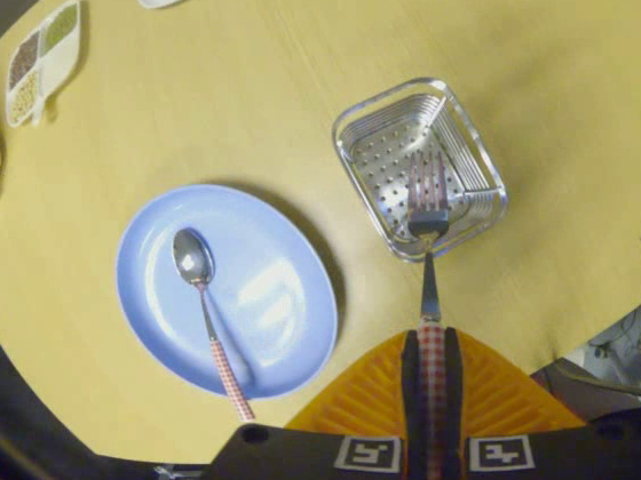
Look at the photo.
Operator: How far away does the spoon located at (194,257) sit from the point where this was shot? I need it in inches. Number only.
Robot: 12.6
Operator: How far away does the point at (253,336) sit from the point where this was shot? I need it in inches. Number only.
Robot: 13.0
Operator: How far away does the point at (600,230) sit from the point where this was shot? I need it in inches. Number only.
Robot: 10.7
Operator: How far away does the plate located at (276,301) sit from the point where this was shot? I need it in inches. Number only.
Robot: 12.7
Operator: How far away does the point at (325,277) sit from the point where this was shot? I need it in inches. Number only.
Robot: 11.1
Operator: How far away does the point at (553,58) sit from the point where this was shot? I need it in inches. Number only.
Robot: 10.2
